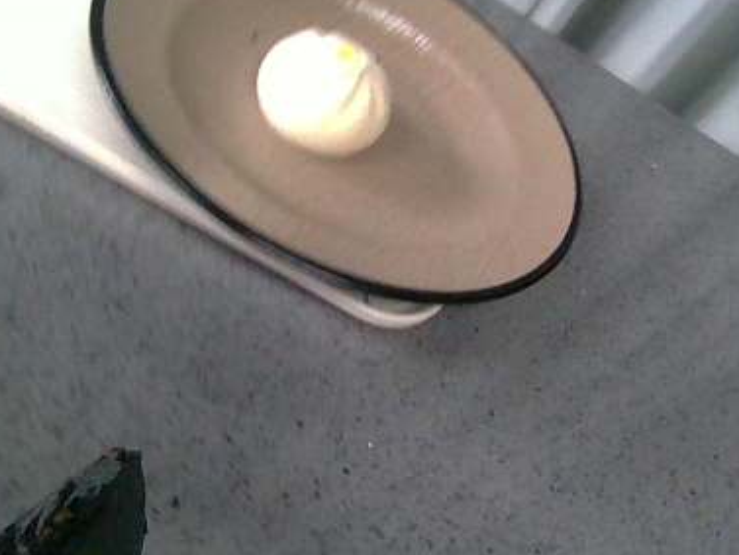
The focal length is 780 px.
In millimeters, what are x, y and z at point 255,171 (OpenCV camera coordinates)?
(-44, -41, 304)

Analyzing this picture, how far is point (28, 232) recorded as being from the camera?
28.3cm

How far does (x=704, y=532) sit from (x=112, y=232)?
282 mm

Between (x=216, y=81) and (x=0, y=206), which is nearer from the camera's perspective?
(x=0, y=206)

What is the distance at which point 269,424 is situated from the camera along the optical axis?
0.279 m

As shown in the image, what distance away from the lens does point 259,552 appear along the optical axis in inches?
9.82

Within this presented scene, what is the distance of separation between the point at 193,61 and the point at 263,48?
45 millimetres

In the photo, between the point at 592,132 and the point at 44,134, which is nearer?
the point at 44,134

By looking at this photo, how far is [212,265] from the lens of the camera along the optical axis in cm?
31.0

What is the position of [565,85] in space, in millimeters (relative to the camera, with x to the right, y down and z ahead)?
(136, -133, 541)

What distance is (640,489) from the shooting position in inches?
13.37

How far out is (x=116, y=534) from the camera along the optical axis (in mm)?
89

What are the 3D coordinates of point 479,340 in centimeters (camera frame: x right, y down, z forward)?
(5.0, 2.9, 35.2)

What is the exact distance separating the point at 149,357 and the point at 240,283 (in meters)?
0.052

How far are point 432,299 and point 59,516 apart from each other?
0.683ft

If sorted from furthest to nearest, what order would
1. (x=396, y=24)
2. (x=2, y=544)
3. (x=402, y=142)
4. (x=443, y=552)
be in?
(x=396, y=24)
(x=402, y=142)
(x=443, y=552)
(x=2, y=544)

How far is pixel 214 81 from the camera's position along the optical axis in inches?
12.92

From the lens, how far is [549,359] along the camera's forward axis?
1.196 ft

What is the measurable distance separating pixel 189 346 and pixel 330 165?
0.332 ft

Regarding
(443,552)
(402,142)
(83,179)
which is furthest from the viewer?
(402,142)

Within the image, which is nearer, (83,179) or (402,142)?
(83,179)

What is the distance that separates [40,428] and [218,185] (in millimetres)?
97

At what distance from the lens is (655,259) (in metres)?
0.458
